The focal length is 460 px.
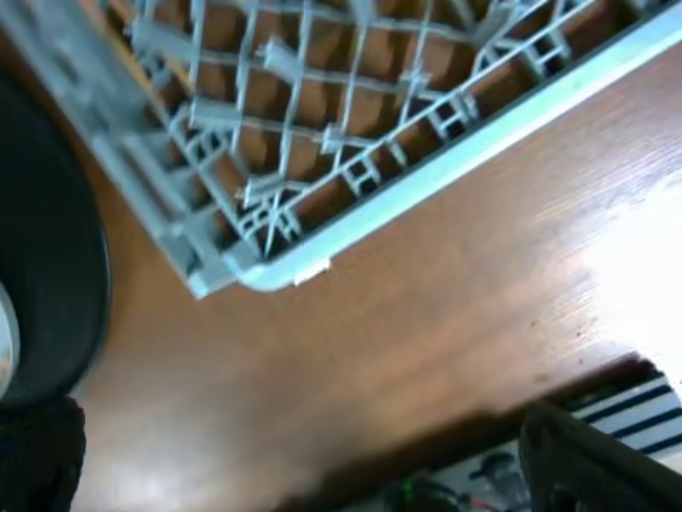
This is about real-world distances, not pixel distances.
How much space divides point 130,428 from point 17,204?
228 mm

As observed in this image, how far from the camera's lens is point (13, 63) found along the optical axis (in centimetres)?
34.3

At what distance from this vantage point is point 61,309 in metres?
0.391

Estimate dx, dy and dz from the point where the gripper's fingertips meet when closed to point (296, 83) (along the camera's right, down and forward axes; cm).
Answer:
(-2.2, -15.0, 21.1)

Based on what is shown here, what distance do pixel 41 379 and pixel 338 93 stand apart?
37.6cm

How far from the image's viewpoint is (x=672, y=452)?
0.351 m

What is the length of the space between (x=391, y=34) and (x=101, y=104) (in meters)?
0.193

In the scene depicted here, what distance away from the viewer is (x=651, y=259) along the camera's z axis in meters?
0.339

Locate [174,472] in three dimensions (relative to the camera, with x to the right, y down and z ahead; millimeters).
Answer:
(-161, 208, 428)

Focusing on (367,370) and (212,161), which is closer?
(212,161)

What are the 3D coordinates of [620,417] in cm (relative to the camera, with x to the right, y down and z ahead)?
(20.0, 11.7, 35.0)

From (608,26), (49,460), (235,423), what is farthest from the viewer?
(235,423)

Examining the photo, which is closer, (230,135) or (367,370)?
(230,135)

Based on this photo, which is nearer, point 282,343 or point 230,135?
point 230,135

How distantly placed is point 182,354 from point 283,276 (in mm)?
136

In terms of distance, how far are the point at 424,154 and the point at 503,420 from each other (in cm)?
22.2

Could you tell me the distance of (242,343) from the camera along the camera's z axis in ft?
1.266

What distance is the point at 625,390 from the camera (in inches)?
13.70

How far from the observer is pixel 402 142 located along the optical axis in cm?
32.4

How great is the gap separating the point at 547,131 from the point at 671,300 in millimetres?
150

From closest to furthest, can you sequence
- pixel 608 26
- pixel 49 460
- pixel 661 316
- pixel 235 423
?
pixel 49 460
pixel 608 26
pixel 661 316
pixel 235 423

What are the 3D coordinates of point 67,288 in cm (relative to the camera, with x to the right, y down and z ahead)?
(-24.2, 2.8, 38.6)

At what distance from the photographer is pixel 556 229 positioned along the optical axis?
340 millimetres

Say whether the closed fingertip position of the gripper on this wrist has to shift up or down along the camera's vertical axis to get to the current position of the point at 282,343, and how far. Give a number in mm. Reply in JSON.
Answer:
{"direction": "down", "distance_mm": 38}

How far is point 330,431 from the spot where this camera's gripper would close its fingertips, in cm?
32.7

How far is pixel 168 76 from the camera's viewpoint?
1.048 ft

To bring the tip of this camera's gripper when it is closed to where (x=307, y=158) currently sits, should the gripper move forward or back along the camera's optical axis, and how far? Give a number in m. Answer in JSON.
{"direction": "forward", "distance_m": 0.240}
